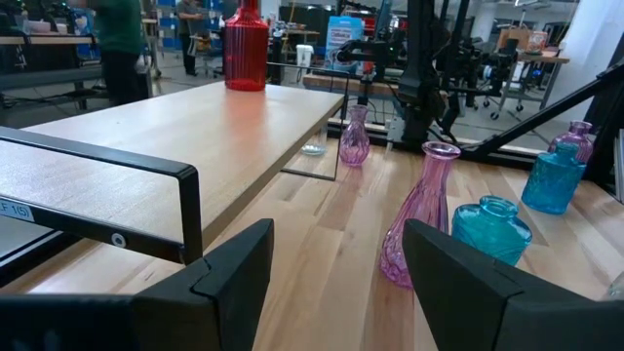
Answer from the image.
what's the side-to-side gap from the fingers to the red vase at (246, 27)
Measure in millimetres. Maybe 100 mm to the left.
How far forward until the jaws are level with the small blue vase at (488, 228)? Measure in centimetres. 15.9 cm.
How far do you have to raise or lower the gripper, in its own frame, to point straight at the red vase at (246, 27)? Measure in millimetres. In the end effector's frame, the vertical correction needed to align with the red vase at (246, 27) is 100 mm up.
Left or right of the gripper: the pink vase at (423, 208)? Right, I think.
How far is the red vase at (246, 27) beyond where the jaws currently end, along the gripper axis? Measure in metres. 0.354 m ahead.
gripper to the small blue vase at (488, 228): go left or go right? Pretty sure it's right.
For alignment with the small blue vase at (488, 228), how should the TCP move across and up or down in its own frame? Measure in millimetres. It's 150 mm to the right and 86 mm down.
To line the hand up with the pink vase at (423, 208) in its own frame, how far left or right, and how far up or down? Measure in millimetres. The in-plane displacement from the gripper axis to the pink vase at (423, 208) amounts to 93 mm to the right and 74 mm down.
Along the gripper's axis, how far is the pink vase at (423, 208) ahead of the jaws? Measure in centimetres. About 17.6 cm.
